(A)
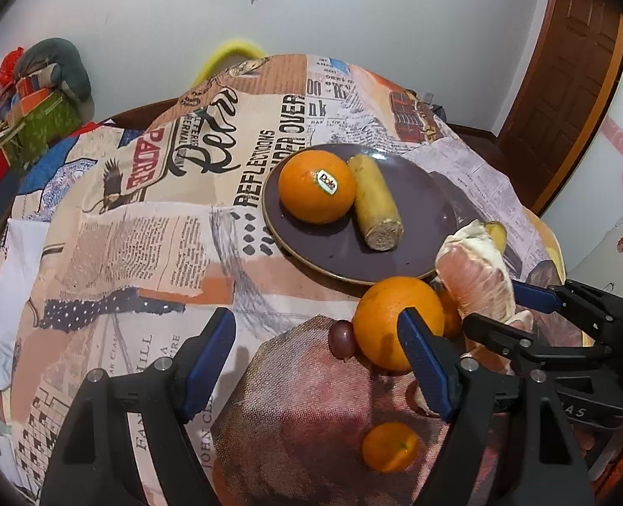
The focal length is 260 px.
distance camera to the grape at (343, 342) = 0.16 m
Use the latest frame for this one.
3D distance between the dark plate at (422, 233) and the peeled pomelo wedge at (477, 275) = 0.09 m
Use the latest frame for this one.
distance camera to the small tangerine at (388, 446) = 0.11 m
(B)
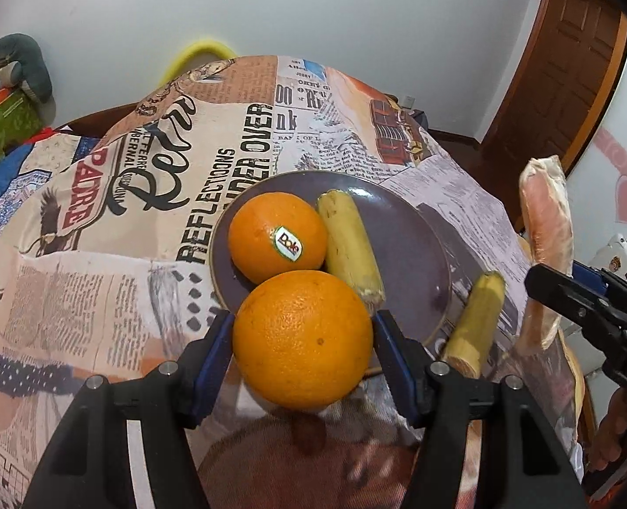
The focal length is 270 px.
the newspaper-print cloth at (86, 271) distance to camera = 0.15 m
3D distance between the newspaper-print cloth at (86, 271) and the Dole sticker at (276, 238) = 0.16 m
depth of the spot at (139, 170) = 0.27 m
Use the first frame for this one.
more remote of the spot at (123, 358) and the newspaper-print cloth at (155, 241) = the newspaper-print cloth at (155, 241)
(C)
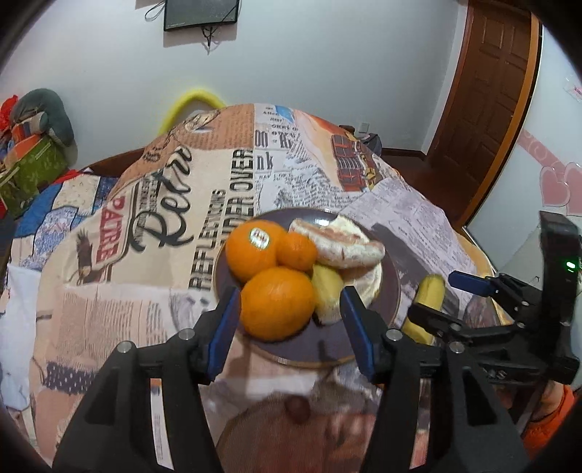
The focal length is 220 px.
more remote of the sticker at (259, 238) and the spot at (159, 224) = the spot at (159, 224)
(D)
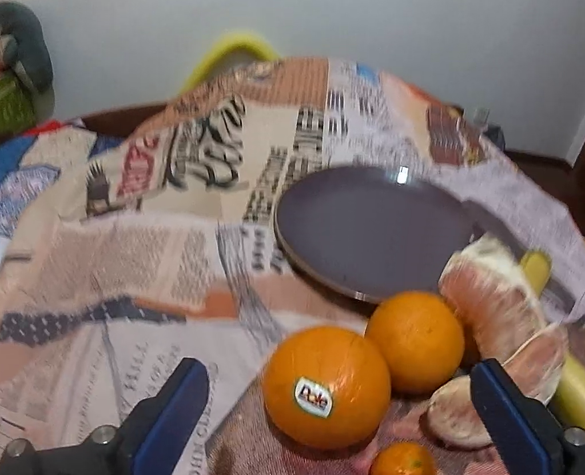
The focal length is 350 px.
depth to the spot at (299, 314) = 0.24 m
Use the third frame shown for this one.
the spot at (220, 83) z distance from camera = 1.04 m
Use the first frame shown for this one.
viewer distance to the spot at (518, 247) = 0.26 m
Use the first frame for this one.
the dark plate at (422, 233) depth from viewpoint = 0.23 m
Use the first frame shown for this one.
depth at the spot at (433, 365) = 0.07 m
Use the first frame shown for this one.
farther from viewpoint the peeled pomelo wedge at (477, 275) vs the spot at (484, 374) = the peeled pomelo wedge at (477, 275)
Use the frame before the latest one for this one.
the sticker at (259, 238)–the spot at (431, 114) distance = 2.37 m
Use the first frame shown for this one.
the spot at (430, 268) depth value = 0.20 m
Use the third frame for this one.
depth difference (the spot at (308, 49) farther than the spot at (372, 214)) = 0.70 m
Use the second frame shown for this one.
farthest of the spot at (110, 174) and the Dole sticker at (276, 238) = the spot at (110, 174)
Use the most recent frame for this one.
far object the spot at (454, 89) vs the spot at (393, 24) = the spot at (454, 89)
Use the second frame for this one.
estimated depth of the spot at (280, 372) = 0.09 m
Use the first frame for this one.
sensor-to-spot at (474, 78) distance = 1.32 m
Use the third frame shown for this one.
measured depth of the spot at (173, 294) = 0.19 m
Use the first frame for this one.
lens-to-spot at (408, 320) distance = 0.10 m
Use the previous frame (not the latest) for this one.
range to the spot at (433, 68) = 1.26 m
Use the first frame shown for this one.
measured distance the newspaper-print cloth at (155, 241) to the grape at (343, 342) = 0.17 m
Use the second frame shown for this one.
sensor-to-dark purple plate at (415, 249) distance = 0.23 m
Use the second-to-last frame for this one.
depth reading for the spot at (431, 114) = 1.67 m
